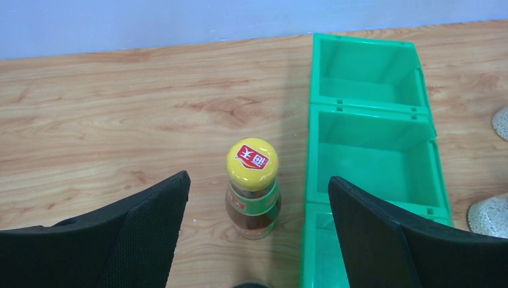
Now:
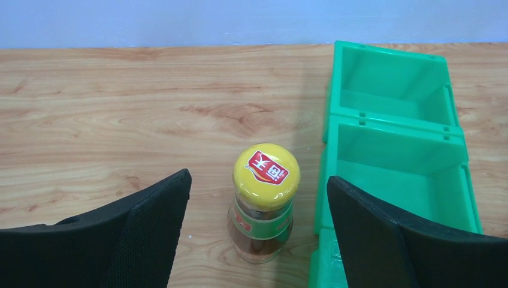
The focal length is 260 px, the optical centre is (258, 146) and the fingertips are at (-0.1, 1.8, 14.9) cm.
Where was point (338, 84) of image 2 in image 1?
[317, 74]
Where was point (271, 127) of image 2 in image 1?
[260, 117]
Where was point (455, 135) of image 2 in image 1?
[422, 114]
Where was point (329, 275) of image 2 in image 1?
[314, 241]
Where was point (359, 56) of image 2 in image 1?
[336, 46]
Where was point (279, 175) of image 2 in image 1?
[261, 162]
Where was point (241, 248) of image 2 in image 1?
[239, 226]
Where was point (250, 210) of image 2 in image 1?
[243, 192]
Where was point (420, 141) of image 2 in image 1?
[392, 122]
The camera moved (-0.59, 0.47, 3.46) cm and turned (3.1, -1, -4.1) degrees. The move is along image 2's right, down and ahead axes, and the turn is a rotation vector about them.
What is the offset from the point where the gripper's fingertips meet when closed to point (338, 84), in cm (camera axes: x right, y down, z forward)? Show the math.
Same point in image 1: (317, 74)
Lens distortion: small
Without the rotation = (317, 74) rotated by (-3.1, 1, 4.1) degrees = (325, 93)
Disparity in x = 325 − 338 = -13 px
Pixels from centre = 325 − 258 = 67 px
Depth = (focal length × move right − pixels from centre × move ahead) / disparity = (260 × (-0.59) − 67 × 3.46) / (-13) = (-153.4 − 231.82) / (-13) = -385.22 / (-13) = 29.6 cm
Right of the camera = (x − centre x) × depth / focal length = (338 − 258) × 29.6 / 260 = 9.1 cm
Down from the camera = (y − centre y) × depth / focal length = (84 − 146) × 29.6 / 260 = -7.1 cm
From the fingertips = (right, down, depth) − fingertips = (9.1, -7.1, 29.6) − (-0.1, 1.8, 14.9) = (9.2, -8.9, 14.7) cm
Between the fingers? no
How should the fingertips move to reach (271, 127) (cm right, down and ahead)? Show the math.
Same point in image 1: (260, 117)
Lens distortion: small
Without the rotation = (260, 117) rotated by (-3.1, 1, 4.1) degrees = (266, 132)
Disparity in x = 266 − 271 = -5 px, too small to triangulate
Depth ≈ 36.0 cm
Right of the camera = (x − centre x) × depth / focal length = (271 − 258) × 36.0 / 260 = 1.8 cm
Down from the camera = (y − centre y) × depth / focal length = (127 − 146) × 36.0 / 260 = -2.6 cm
From the fingertips = (right, down, depth) − fingertips = (1.8, -2.6, 36.0) − (-0.1, 1.8, 14.9) = (1.9, -4.4, 21.1) cm
Between the fingers? no
